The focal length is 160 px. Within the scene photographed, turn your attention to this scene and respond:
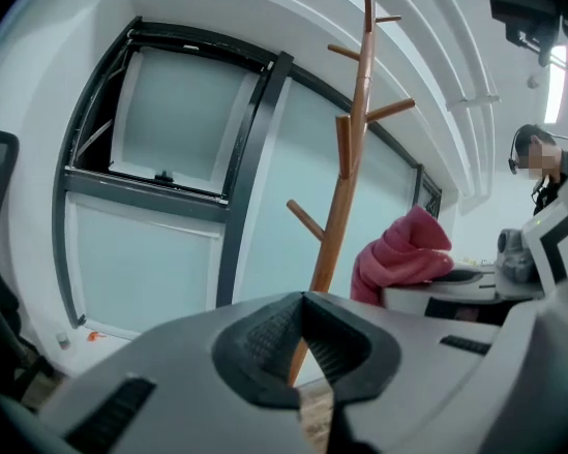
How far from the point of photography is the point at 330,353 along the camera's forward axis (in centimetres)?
7.7

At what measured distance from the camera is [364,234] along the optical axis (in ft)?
3.529

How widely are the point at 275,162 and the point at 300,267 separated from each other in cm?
59.2

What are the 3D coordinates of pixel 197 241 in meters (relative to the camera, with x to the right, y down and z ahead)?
(-0.380, 0.066, 0.646)

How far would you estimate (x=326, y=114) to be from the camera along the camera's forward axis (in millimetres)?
776

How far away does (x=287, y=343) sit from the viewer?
0.091 metres

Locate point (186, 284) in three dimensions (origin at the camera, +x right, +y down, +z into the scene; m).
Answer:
(-0.458, 0.274, 0.662)

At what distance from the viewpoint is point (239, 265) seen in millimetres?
748

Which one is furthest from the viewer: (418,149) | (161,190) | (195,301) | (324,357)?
(418,149)

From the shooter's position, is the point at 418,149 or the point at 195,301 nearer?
the point at 195,301

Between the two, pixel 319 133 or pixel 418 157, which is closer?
pixel 319 133

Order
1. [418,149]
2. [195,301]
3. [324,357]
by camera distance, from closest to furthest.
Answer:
1. [324,357]
2. [195,301]
3. [418,149]

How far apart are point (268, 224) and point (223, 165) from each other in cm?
34.9

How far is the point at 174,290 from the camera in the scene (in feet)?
2.110

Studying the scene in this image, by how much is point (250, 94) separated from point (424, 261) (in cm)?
90.8

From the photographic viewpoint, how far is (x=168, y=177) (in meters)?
0.582

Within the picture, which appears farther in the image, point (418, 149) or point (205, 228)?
point (418, 149)

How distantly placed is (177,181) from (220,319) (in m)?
0.729

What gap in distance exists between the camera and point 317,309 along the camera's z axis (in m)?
0.090

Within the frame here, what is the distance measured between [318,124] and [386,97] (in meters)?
0.444

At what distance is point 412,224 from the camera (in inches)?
3.86

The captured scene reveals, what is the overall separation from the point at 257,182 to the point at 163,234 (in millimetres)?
470

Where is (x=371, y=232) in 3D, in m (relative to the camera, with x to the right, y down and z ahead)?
(0.686, 0.047, 1.109)
